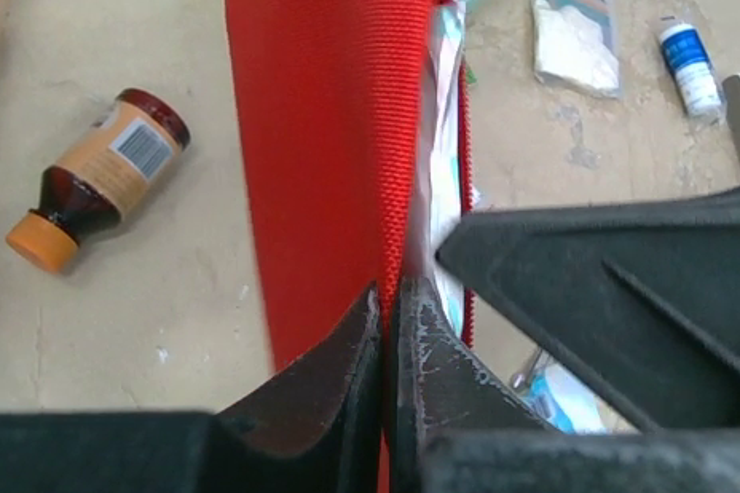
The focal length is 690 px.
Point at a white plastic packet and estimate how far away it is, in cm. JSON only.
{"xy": [570, 0], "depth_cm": 60.0}
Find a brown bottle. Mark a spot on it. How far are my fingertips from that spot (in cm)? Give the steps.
Where the fingertips would meet: pixel (401, 295), depth ≈ 14.8 cm
Brown bottle: pixel (101, 176), depth ≈ 33.5 cm
Ahead = object depth − fingertip depth = 33.5 − 14.8 = 18.7 cm
Right of the fingertips ≈ -15.8 cm
Down from the fingertips ≈ -2.6 cm
Distance = √(ahead² + right² + down²) = √(18.7² + (-15.8)² + (-2.6)²) = 24.6 cm
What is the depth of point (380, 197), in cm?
13.7
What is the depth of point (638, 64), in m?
0.623
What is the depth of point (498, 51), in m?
0.547
